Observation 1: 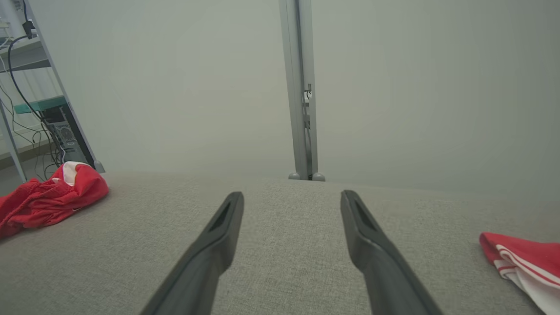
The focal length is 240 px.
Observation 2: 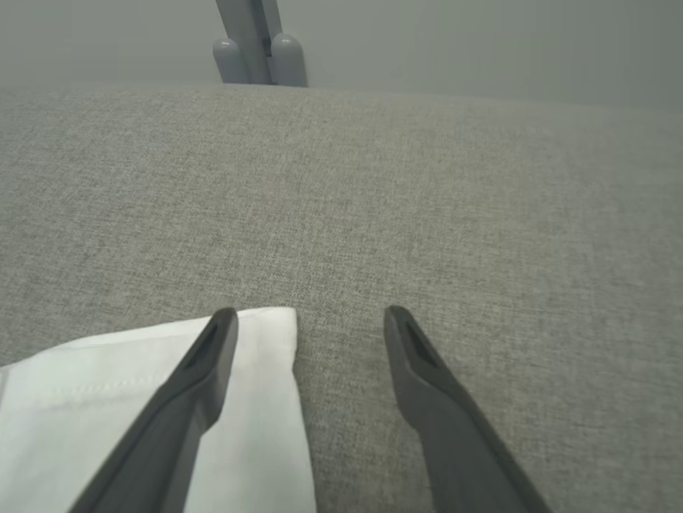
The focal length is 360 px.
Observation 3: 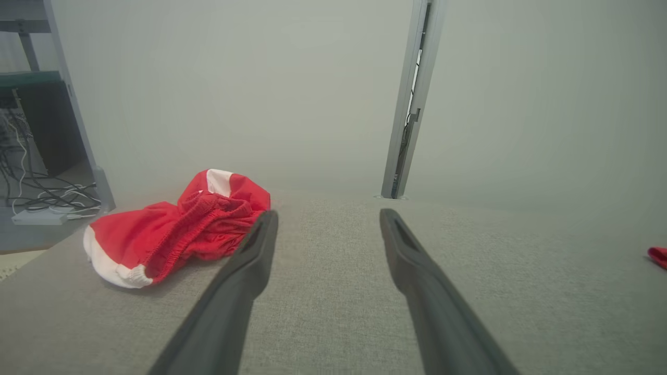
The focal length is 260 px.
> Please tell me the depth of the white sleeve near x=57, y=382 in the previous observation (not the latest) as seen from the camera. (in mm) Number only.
100
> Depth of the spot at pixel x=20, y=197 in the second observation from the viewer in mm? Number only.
153
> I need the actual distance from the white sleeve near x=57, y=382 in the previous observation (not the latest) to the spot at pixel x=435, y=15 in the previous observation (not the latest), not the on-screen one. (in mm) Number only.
435
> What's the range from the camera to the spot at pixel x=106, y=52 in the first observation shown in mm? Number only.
823
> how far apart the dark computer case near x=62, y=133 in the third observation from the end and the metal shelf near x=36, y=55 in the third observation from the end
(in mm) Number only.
541
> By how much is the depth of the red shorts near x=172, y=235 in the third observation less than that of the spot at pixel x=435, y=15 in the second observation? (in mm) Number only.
131
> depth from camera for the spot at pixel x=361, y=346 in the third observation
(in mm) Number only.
212
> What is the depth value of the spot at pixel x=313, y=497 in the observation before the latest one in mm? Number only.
88
